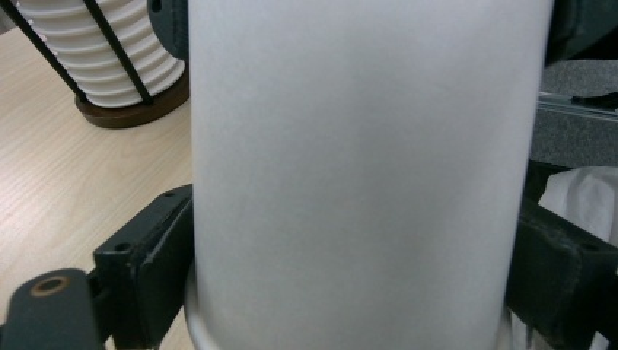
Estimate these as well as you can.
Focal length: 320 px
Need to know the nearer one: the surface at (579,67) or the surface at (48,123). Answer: the surface at (48,123)
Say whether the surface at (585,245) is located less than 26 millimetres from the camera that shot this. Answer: nope
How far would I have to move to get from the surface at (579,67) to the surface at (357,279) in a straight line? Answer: 1438 millimetres
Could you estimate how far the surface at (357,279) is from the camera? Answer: 54 millimetres
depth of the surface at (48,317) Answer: 52 millimetres
